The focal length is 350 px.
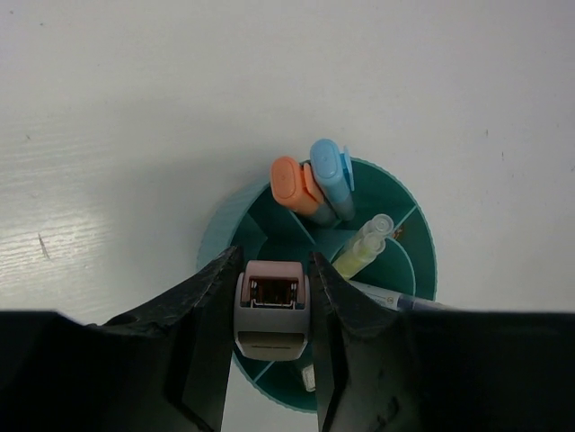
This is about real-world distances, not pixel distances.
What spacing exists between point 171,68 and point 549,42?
480 millimetres

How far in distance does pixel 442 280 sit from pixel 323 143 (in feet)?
0.875

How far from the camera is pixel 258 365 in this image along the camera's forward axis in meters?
0.187

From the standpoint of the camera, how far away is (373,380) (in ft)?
0.170

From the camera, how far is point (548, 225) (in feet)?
1.467

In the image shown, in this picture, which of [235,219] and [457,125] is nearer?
[235,219]

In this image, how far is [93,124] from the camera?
9.17 inches

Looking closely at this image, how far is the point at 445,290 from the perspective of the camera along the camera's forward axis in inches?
14.51

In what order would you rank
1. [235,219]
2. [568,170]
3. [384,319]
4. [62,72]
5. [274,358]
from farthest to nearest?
[568,170]
[62,72]
[235,219]
[274,358]
[384,319]

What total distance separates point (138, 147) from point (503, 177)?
15.49 inches

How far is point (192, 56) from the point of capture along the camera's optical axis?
260mm

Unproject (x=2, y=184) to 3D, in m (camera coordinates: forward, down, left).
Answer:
(0.212, -0.021, 0.174)

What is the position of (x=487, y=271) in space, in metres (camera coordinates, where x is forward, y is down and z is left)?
(0.397, 0.059, -0.227)

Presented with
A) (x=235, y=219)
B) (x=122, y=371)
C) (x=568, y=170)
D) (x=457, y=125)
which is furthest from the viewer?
(x=568, y=170)

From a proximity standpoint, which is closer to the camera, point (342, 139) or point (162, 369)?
point (162, 369)

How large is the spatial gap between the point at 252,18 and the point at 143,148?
0.448 ft

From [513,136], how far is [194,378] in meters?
0.467

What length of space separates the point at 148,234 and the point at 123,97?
0.096m

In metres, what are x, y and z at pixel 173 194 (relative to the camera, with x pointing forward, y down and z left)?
(0.255, -0.018, 0.082)

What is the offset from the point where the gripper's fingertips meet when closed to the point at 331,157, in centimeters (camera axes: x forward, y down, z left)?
(1.3, -4.5, -2.6)

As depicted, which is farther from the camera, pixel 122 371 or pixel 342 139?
pixel 342 139

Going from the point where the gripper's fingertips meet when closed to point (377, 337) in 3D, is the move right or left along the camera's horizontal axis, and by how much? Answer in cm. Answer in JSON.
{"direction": "right", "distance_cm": 1.7}

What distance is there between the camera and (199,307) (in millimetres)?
86

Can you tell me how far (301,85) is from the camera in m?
0.298

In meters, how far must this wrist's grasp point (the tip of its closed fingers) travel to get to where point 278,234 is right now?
0.085

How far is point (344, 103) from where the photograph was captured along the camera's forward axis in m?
0.317

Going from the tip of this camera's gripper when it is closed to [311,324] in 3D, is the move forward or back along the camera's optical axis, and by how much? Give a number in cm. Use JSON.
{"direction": "back", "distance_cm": 2.3}
